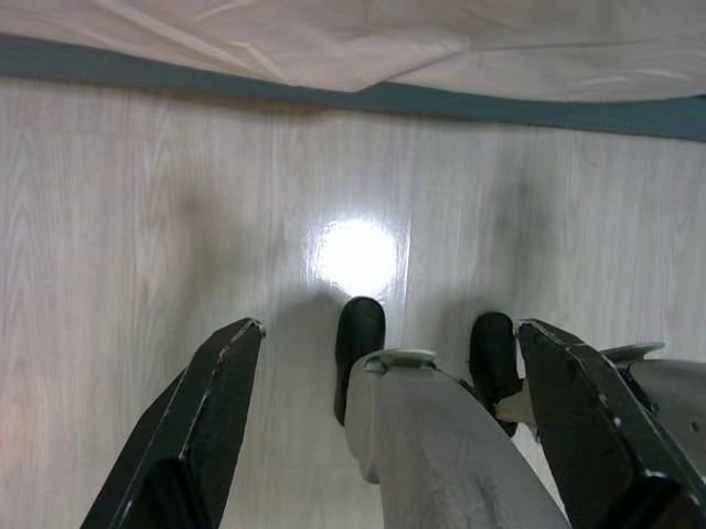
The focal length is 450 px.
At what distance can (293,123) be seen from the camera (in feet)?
2.071

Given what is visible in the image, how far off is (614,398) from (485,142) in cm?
63.5

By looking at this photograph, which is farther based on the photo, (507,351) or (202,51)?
(507,351)

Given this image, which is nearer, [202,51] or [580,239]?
[202,51]

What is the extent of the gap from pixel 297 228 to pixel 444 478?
1.661ft

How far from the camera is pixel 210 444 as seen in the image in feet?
0.249

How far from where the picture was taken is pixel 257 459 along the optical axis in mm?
659

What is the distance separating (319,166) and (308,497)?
0.491 meters

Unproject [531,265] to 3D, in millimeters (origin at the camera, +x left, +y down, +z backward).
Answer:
(-267, 3, -682)

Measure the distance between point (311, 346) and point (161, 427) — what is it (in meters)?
0.593

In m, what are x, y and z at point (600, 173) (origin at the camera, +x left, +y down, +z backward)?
(-0.375, -0.137, -0.683)

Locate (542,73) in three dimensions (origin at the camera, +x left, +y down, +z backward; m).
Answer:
(-0.165, -0.168, -0.395)

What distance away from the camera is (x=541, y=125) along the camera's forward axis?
0.669 meters

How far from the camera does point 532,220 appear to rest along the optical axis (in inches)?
26.63

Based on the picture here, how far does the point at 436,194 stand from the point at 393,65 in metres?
0.297

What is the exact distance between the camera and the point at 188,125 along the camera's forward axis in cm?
61.8

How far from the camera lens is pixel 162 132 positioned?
2.020ft

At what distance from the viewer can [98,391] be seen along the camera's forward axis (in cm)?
62.8

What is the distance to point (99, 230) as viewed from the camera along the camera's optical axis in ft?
2.025

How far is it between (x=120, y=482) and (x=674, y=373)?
1.230 feet
